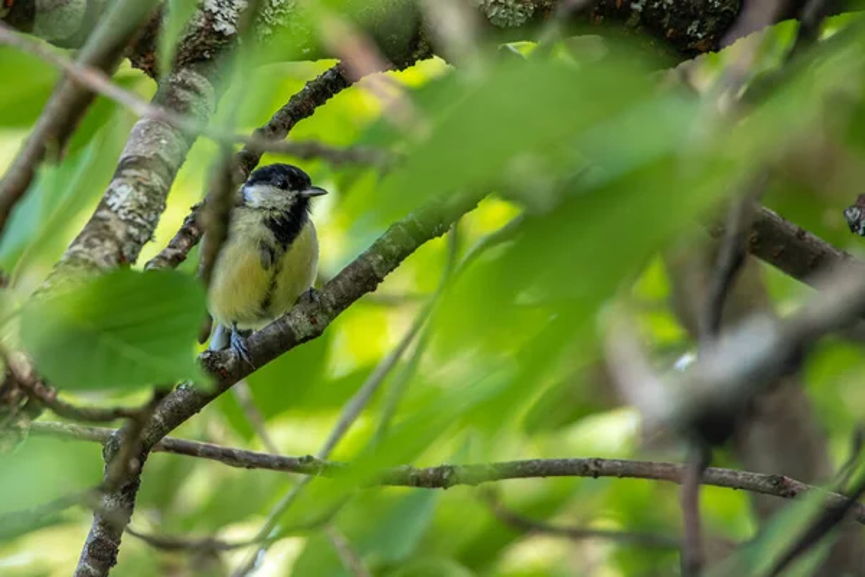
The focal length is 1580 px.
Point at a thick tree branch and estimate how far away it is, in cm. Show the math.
Pixel: (261, 355)
Opposite edges: (77, 571), (466, 196)
Size in the image = sqrt((466 - 77)^2 + (571 - 196)^2) = 540 px
Actual size: about 27.8 cm
Distance = focal length * actual size / size in the image = 1580 * 27.8 / 540 = 81.3 cm
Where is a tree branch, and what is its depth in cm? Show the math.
Pixel: (254, 155)
Opposite edges: (153, 269), (339, 65)
Size in the image = sqrt((339 - 153)^2 + (269 - 65)^2) = 276 px
Actual size: about 14.2 cm
Distance = focal length * actual size / size in the image = 1580 * 14.2 / 276 = 81.3 cm
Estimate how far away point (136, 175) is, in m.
0.651
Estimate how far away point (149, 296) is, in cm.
52.7
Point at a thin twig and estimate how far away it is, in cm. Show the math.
Pixel: (340, 429)
Opposite edges: (237, 573), (433, 299)
Size in the image = sqrt((433 - 237)^2 + (573 - 299)^2) = 337 px
Actual size: about 19.5 cm
Distance = focal length * actual size / size in the image = 1580 * 19.5 / 337 = 91.4 cm
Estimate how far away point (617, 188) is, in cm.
46.3
